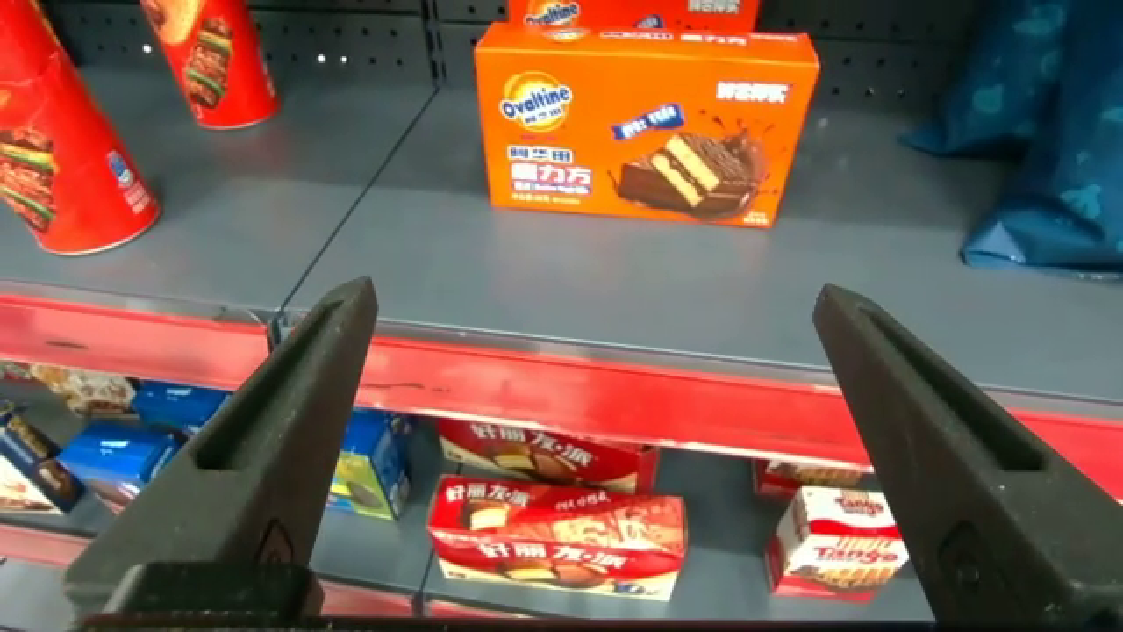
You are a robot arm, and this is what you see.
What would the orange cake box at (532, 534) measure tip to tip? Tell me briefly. At full length, the orange cake box at (532, 534) measures close to 9.0 inches.
